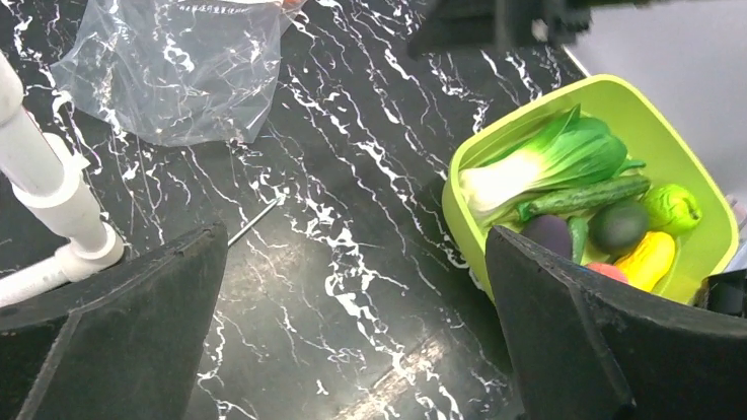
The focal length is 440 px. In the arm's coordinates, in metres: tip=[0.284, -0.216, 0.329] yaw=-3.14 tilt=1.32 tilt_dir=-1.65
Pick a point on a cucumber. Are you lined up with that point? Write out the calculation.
Cucumber: at (567, 201)
Spot straight below the gripper: (264, 329)
Offset right in the picture: about 0.335 m
Offset up in the picture: about 0.150 m
Picture right, in the arm's axes = (cos(yaw), sin(yaw)) = (cos(-3.14), sin(-3.14)) = (-1.000, -0.002)
Picture up, in the arm's axes = (-sin(yaw), cos(yaw)) = (0.002, -1.000)
Move = offset right * picture right + offset up * picture up = 0.335 * (-1.000, -0.002) + 0.150 * (0.002, -1.000) = (-0.335, -0.151) m
New position = tip + move = (0.284, -0.216) + (-0.335, -0.151) = (-0.051, -0.367) m
Length of the move = sqrt((-0.335)^2 + (-0.151)^2) = 0.367 m
Lined up (within 0.02 m)? 0.367 >= 0.02, so no
